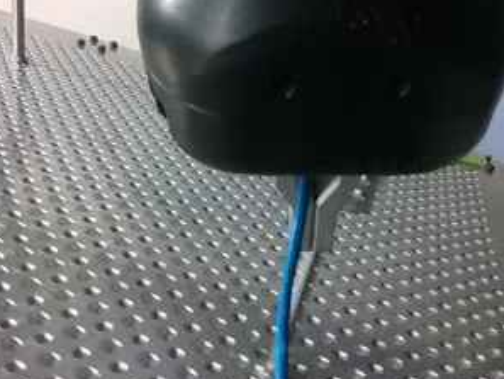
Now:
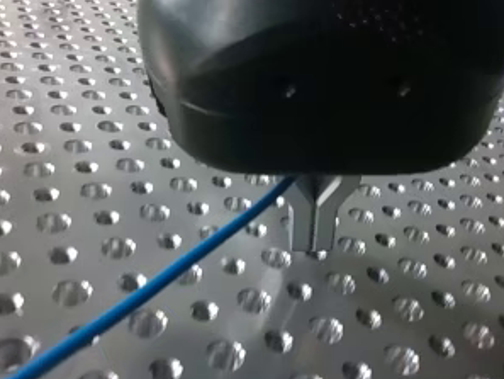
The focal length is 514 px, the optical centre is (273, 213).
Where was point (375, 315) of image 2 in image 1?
out of view
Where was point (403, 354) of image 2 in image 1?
out of view
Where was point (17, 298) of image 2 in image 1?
out of view
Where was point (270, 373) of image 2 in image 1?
out of view
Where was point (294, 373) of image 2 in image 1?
out of view
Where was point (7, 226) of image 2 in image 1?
out of view
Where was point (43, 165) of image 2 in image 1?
out of view
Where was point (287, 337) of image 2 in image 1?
out of view
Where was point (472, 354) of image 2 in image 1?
out of view
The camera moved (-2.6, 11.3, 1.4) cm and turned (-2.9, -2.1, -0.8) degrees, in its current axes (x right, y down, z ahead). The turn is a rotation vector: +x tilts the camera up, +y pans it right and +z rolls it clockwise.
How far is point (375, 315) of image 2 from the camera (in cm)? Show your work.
Match in image 1: out of view, so can't triangulate
Depth: about 14.1 cm
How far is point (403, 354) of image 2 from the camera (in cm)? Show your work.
Match in image 1: out of view, so can't triangulate
Depth: about 13.1 cm
